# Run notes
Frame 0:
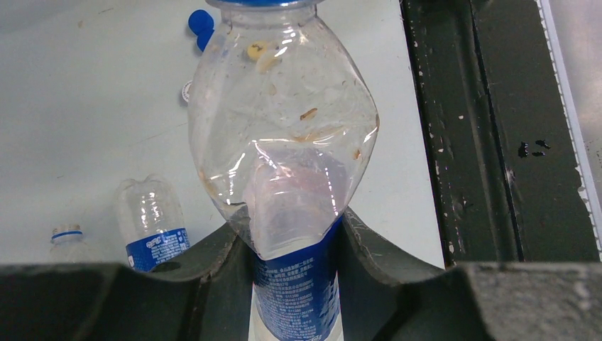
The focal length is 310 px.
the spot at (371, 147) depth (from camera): 31.5 cm
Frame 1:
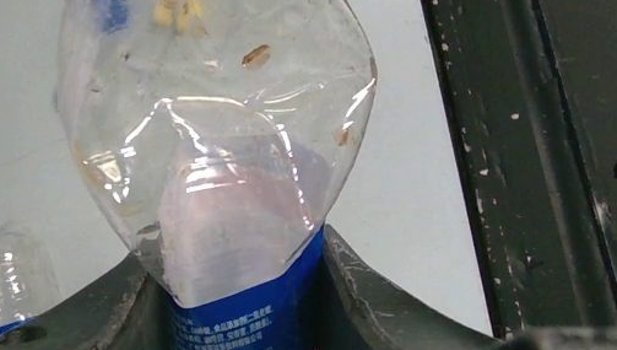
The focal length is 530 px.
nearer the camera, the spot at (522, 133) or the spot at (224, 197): the spot at (224, 197)
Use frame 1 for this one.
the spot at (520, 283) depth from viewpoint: 31.0 cm
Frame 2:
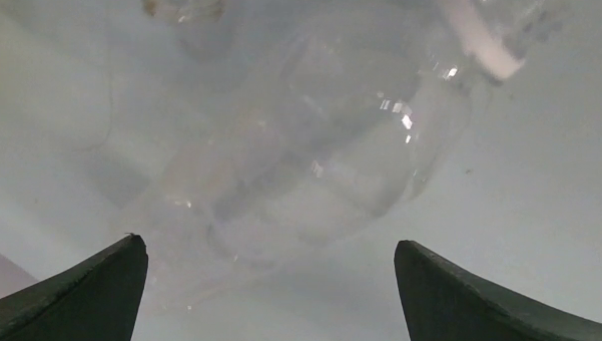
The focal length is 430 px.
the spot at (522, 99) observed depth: 14.6 cm
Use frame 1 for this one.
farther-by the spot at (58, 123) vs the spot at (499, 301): 7.3 cm
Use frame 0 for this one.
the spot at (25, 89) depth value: 44.3 cm
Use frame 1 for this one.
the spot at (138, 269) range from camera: 10.5 cm
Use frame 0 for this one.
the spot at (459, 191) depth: 29.4 cm
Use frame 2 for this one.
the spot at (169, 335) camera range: 36.3 cm
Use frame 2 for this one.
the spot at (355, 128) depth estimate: 17.5 cm
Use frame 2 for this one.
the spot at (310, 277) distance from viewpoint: 24.0 cm
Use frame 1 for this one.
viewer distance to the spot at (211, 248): 9.6 cm
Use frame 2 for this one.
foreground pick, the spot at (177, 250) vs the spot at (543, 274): the spot at (543, 274)
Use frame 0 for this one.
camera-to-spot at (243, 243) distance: 9.9 cm
